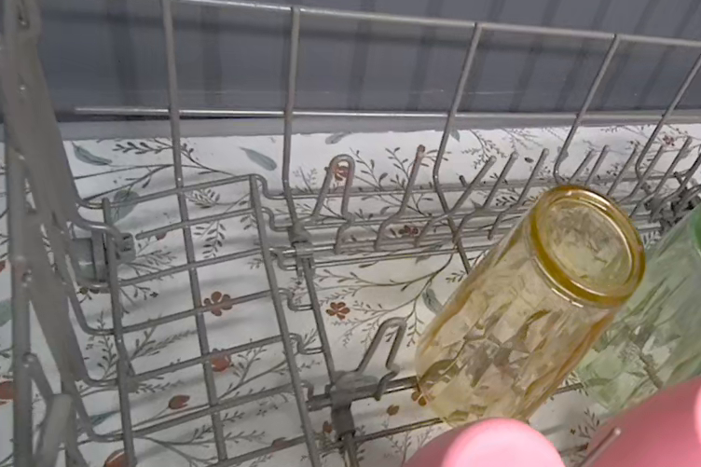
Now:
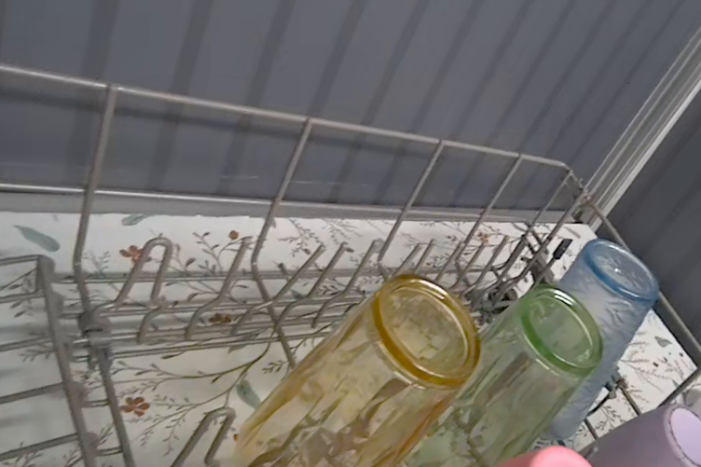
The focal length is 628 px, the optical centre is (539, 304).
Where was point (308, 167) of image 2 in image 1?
[488, 76]
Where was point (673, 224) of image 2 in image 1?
out of view
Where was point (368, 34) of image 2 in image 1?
out of view
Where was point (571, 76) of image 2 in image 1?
out of view
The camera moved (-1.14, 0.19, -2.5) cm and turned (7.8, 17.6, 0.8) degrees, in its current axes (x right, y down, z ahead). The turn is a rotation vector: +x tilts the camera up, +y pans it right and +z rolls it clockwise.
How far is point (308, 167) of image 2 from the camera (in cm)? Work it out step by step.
Match in image 1: (488, 76)
Lens distortion: small, but non-square pixels can throw off triangulation
Depth ≈ 61.4 cm
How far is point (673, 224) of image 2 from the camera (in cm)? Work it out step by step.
Match in image 1: out of view, so can't triangulate
Depth ≈ 89.7 cm
